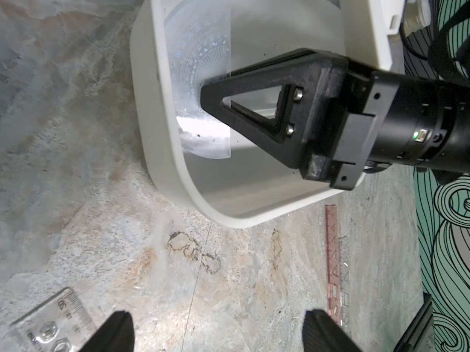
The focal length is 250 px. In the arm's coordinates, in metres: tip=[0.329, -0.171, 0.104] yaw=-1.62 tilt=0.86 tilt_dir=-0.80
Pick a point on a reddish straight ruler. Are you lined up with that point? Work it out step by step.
Reddish straight ruler: at (332, 216)
Going straight down, the gripper lands at: (129, 273)
Error right in the image ≈ 0.280 m
Error up in the image ≈ 0.033 m
Image right, in the arm's axes = (cos(yaw), sin(yaw)) = (cos(-1.62), sin(-1.62)) = (-0.049, -0.999)
Image up, in the arm's axes = (-sin(yaw), cos(yaw)) = (0.999, -0.049)
Move = error right × image right + error up × image up = 0.280 × (-0.049, -0.999) + 0.033 × (0.999, -0.049) = (0.019, -0.281) m
Goal = tip + move = (0.329, -0.171) + (0.019, -0.281) = (0.348, -0.452) m
Distance to move = √(0.019² + (-0.281)²) = 0.282 m
Lined up (within 0.02 m)? 0.282 ≥ 0.02, so no
